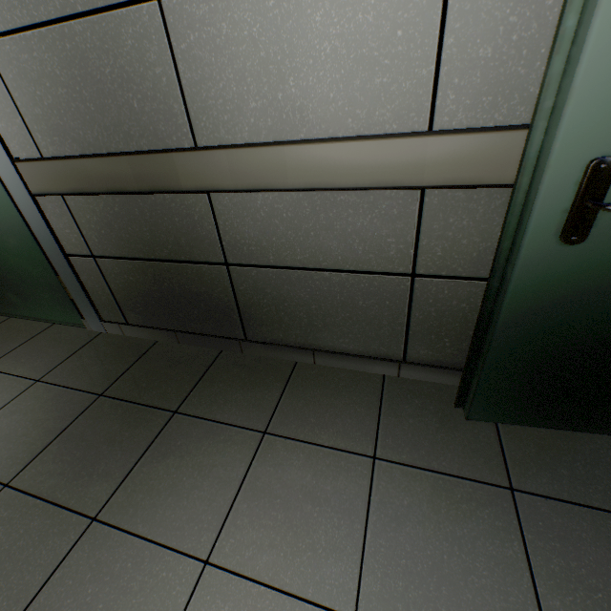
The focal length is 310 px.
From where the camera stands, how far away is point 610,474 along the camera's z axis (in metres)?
1.15

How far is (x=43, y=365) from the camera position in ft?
6.48

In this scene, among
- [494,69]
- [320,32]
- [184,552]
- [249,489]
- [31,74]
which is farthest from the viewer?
[31,74]

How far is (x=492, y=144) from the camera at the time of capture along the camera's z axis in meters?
0.95

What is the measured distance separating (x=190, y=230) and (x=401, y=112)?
3.50 feet

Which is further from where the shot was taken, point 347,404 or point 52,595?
point 347,404

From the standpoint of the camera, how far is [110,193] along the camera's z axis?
1.48m

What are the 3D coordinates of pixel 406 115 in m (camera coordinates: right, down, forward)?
(0.34, -0.63, 1.02)

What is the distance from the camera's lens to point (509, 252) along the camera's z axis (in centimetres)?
98

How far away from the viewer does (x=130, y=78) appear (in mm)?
1211

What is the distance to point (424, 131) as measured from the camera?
1026mm

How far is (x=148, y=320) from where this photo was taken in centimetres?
203

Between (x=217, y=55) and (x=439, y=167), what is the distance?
0.87 metres

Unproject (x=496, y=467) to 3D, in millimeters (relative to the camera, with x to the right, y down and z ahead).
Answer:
(754, 638, 1204)

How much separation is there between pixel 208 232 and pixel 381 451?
1281mm

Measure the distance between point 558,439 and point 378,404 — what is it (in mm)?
735

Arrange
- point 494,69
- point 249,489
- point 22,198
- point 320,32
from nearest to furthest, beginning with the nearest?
point 494,69, point 320,32, point 249,489, point 22,198

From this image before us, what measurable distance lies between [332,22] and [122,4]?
2.51ft

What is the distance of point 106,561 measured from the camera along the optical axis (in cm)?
105

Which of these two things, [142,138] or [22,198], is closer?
[142,138]

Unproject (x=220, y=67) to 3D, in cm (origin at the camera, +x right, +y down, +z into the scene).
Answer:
(-31, -86, 110)

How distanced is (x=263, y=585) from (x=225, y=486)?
36 centimetres
